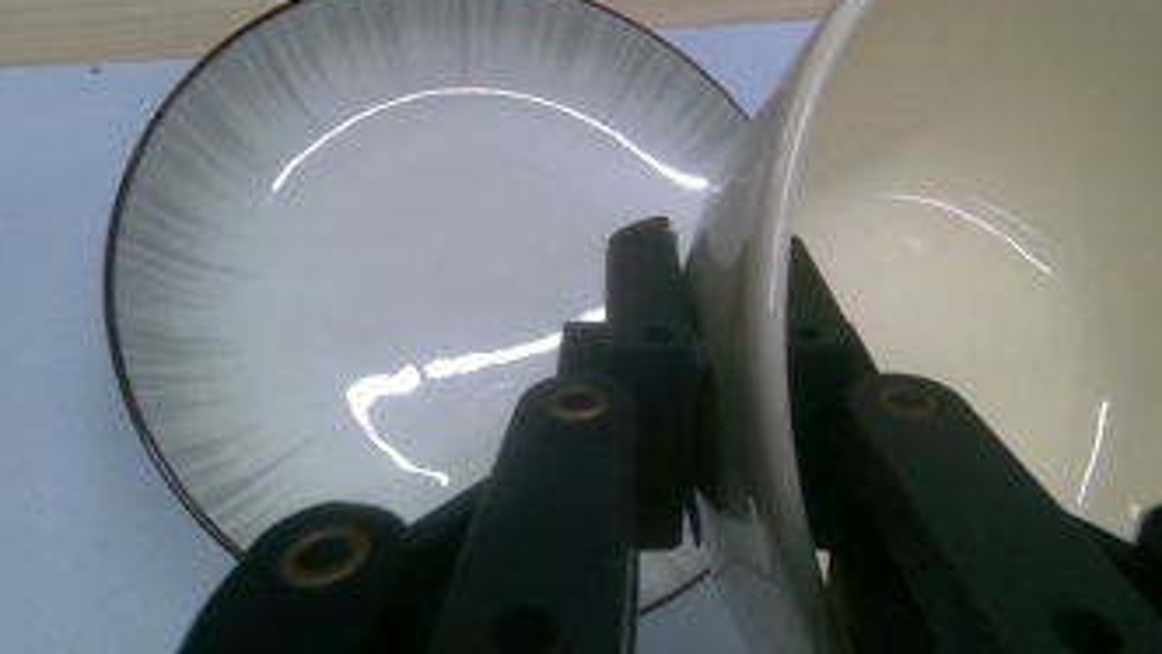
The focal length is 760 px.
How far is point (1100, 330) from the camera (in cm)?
15.3
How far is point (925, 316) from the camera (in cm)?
14.7
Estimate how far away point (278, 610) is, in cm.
5.1
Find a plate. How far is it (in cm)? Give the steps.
Pixel: (411, 250)
Edges: (161, 468), (583, 1)
Size in pixels = √((583 − 161)² + (468 − 1)²) = 629 px
True size ≈ 16.5 cm
Depth = focal length × true size / size in pixels = 760 × 16.5 / 629 = 19.9 cm
